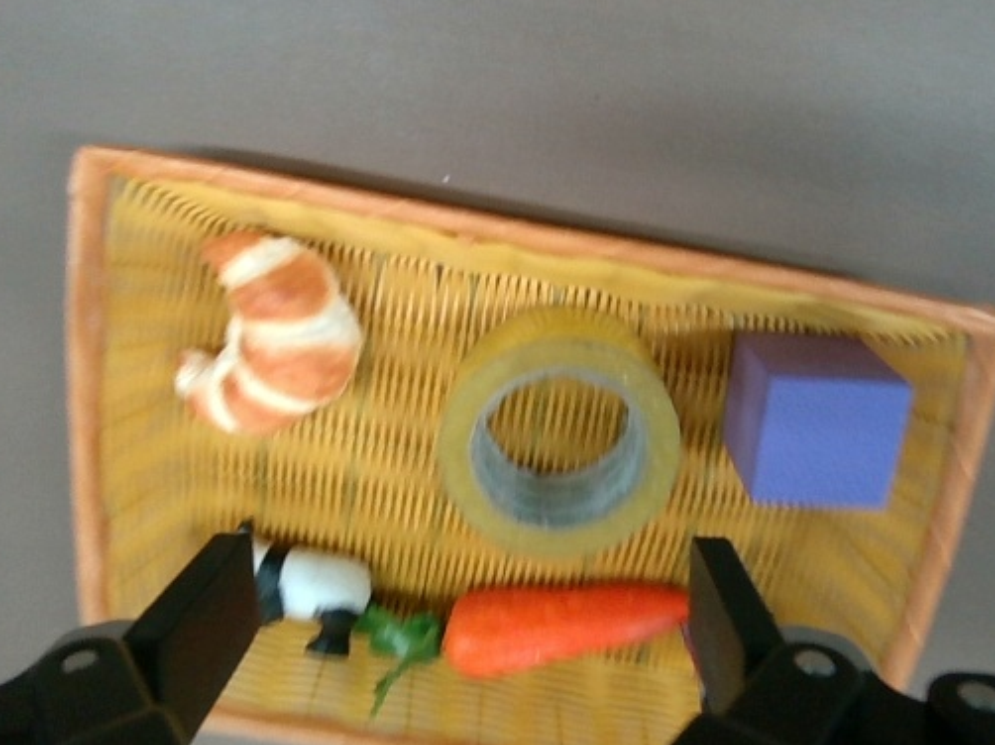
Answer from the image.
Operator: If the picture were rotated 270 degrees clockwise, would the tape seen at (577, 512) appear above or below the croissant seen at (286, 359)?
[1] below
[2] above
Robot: [2] above
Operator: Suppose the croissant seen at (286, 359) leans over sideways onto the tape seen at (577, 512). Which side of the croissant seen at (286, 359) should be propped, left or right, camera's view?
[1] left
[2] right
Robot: [2] right
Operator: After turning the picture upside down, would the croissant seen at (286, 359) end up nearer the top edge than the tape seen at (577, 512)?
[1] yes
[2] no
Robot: [2] no
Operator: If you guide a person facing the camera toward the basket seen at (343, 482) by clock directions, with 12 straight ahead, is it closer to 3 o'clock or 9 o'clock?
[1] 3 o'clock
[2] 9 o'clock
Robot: [1] 3 o'clock
